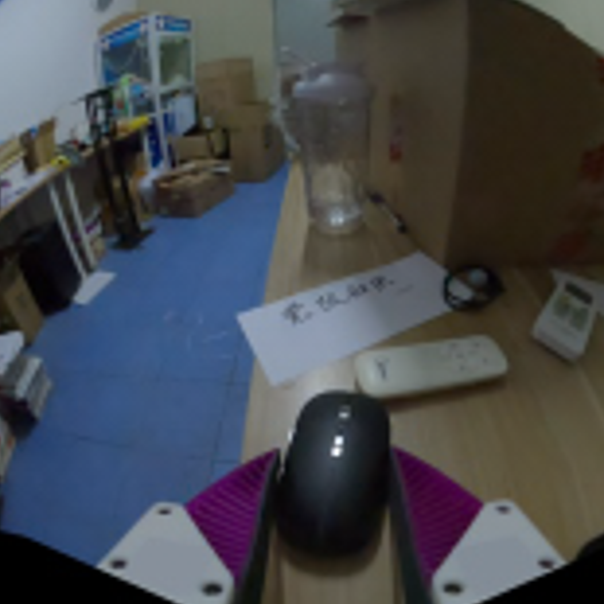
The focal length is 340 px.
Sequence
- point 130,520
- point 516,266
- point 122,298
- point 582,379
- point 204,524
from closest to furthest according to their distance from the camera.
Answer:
1. point 204,524
2. point 582,379
3. point 516,266
4. point 130,520
5. point 122,298

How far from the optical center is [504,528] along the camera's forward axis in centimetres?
7.0

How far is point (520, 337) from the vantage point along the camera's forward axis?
0.850 feet

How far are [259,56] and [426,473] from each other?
141.71 inches

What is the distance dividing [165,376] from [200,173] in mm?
1716

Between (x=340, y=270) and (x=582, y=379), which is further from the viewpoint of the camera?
(x=340, y=270)

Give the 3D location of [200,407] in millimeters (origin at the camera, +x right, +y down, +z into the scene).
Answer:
(-356, 357, 1105)

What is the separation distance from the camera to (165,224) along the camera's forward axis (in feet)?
7.712

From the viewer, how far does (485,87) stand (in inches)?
8.47

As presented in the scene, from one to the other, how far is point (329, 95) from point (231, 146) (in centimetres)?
278.6

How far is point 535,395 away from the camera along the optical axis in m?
0.210

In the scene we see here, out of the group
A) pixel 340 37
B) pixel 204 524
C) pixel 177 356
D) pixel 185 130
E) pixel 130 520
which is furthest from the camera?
pixel 185 130

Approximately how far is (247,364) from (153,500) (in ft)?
2.009

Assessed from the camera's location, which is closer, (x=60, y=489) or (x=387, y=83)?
(x=387, y=83)

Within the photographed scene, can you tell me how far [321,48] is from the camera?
8.482 feet

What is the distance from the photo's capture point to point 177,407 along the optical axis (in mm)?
1107

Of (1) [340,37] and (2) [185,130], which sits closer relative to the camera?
(1) [340,37]

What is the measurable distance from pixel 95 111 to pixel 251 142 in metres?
1.406

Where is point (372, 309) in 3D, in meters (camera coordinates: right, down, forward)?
(0.063, 0.007, 0.302)

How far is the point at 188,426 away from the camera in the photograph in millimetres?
1042

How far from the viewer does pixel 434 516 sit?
8.9cm

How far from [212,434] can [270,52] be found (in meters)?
3.291

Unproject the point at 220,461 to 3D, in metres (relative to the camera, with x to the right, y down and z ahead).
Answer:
(-0.258, 0.480, 0.939)
